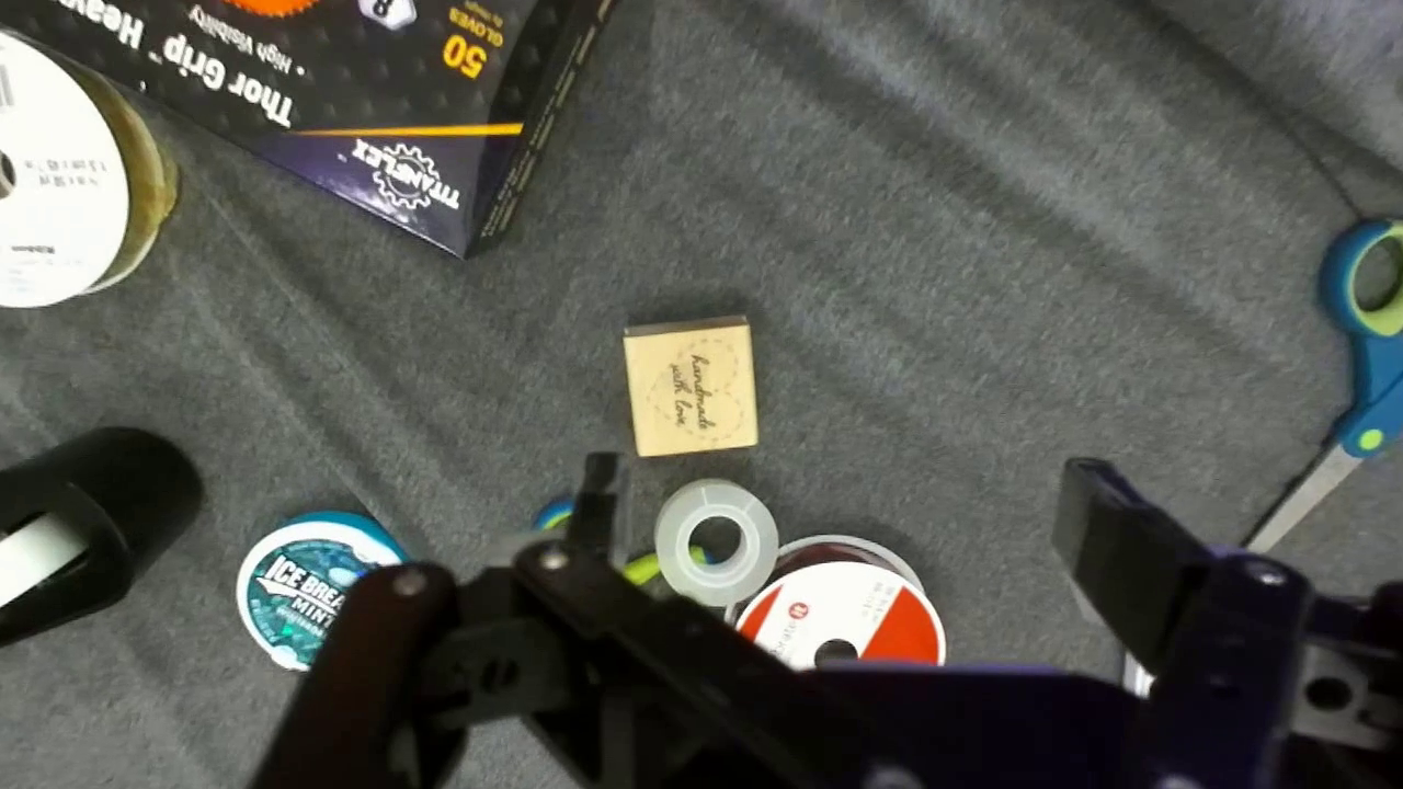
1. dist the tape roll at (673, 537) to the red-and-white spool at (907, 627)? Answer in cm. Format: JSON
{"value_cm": 11.3}
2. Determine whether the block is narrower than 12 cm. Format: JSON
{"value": true}
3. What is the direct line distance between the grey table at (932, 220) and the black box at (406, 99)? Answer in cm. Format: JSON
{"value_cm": 20.2}
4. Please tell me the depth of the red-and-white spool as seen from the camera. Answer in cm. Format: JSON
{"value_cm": 35.7}
